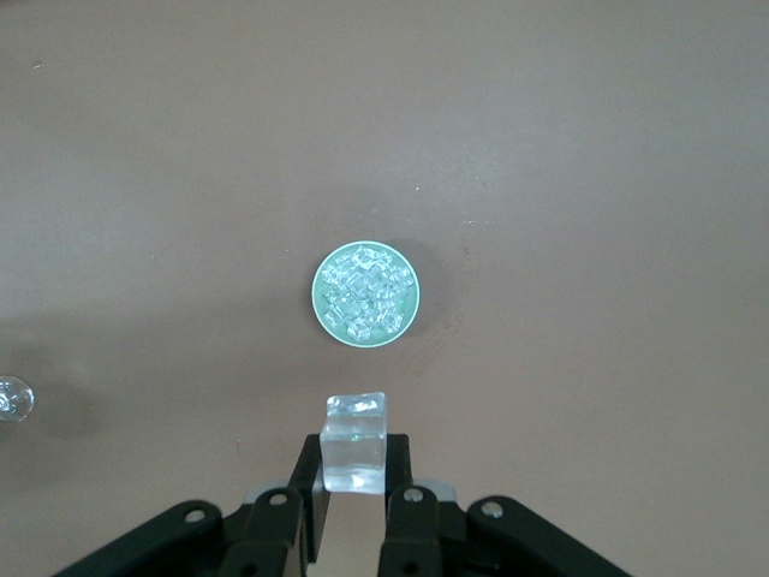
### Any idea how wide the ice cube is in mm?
20 mm

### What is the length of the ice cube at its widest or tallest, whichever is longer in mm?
32 mm

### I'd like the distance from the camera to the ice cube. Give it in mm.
143 mm

